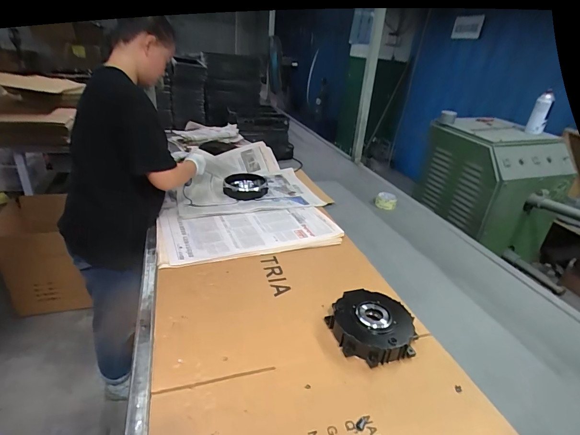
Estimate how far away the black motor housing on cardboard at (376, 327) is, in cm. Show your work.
Opposite edges: (324, 319), (413, 319)
True size ≈ 19.6 cm
Size in the image = 413 − 324 = 89 px
Focal length ≈ 330 px
Distance = focal length × true size ÷ size in the image = 330 × 19.6 ÷ 89 = 72.7 cm
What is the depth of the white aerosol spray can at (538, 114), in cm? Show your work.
Opposite edges: (551, 89), (532, 134)
True size ≈ 19.5 cm
Size in the image = √((551 − 532)² + (134 − 89)²) = 49 px
Distance = focal length × true size ÷ size in the image = 330 × 19.5 ÷ 49 = 131.3 cm
